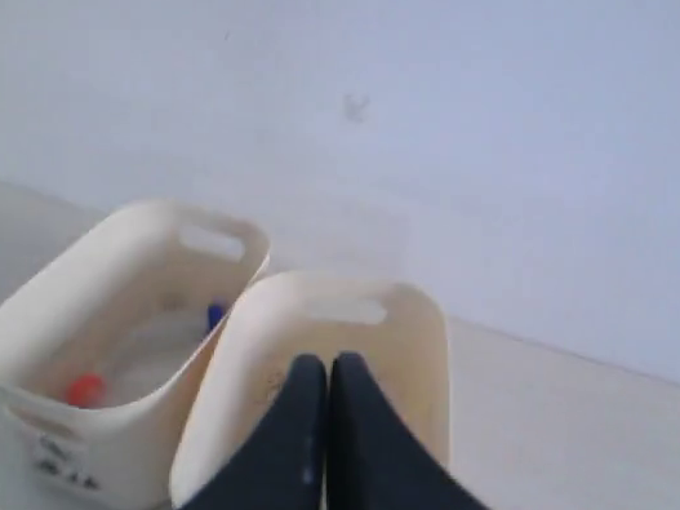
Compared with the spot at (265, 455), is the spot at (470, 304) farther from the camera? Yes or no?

yes

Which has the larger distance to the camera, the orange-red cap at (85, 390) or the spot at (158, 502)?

the orange-red cap at (85, 390)

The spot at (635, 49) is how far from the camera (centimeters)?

49.0 centimetres

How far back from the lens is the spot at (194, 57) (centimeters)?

67.0 centimetres

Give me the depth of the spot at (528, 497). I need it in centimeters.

55.1 centimetres

